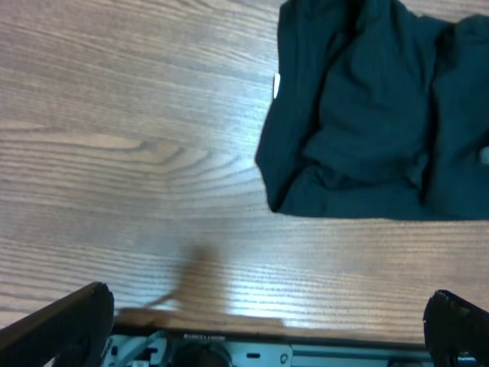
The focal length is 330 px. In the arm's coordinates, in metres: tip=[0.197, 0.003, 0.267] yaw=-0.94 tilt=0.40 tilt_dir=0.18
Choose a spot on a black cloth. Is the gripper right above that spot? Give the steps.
Black cloth: pixel (409, 88)
Going straight down, the gripper lands at: (225, 188)
Error right in the picture ≈ 0.203 m
Error up in the picture ≈ 0.115 m
Picture right, in the arm's axes = (cos(yaw), sin(yaw)) = (cos(-0.94), sin(-0.94)) = (0.590, -0.808)
Picture up, in the arm's axes = (-sin(yaw), cos(yaw)) = (0.808, 0.590)
Move = error right · picture right + error up · picture up = 0.203 · (0.590, -0.808) + 0.115 · (0.808, 0.590) = (0.213, -0.096) m
Target = tip + move = (0.197, 0.003) + (0.213, -0.096) = (0.410, -0.093) m
Distance to move = √(0.213² + (-0.096)²) = 0.234 m
Lined up (within 0.02 m)? 0.234 ≥ 0.02, so no
